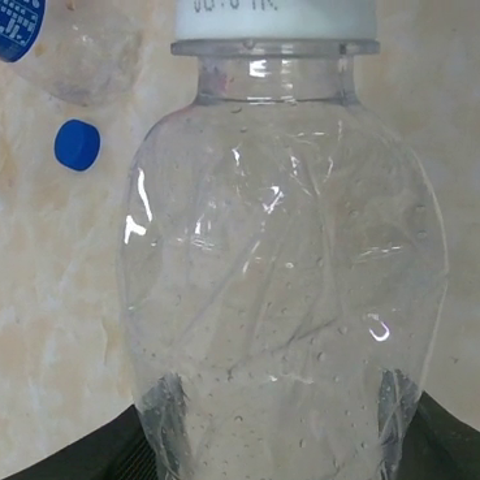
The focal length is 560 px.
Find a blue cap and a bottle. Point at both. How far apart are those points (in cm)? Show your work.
Blue cap: at (80, 137), depth ≈ 34.3 cm
Bottle: at (68, 39), depth ≈ 29.7 cm
Gap across the image ≈ 3.9 cm
Depth gap = 34.3 - 29.7 = 4.6 cm
Distance = √(gap across the image² + depth gap²) = √(3.9² + 4.6²) = 6.0 cm
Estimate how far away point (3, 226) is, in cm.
39.6
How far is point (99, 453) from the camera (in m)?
0.091
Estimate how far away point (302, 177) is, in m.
0.088
